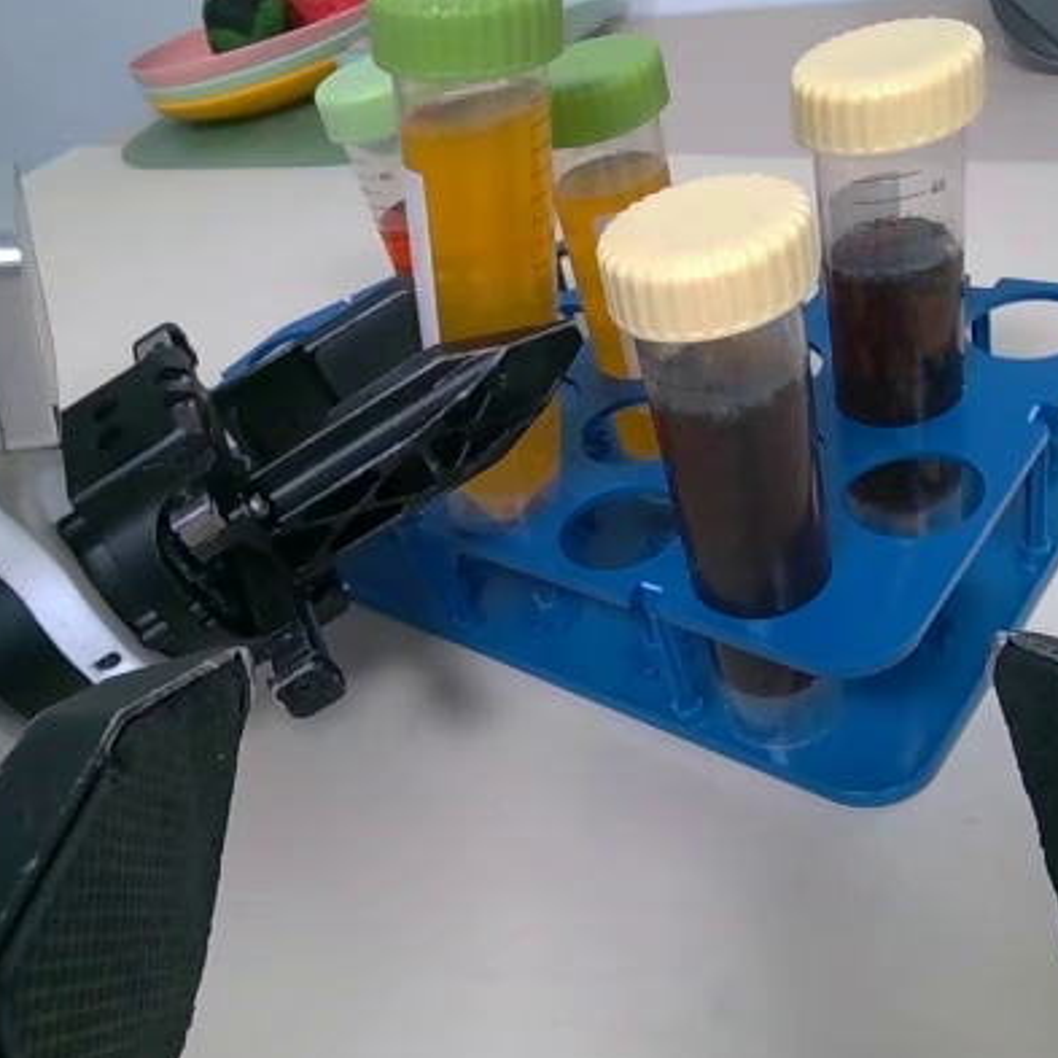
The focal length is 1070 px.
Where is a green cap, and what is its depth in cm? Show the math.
Location: (442, 28)
Opposite edges: (372, 28), (561, 28)
Size in the image = 561 - 372 = 189 px
Real size ≈ 3.3 cm
Depth = focal length · real size / size in the image = 1070 · 3.3 / 189 = 18.7 cm
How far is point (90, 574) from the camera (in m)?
0.20
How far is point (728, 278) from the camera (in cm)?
16.1
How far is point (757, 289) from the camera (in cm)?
16.2
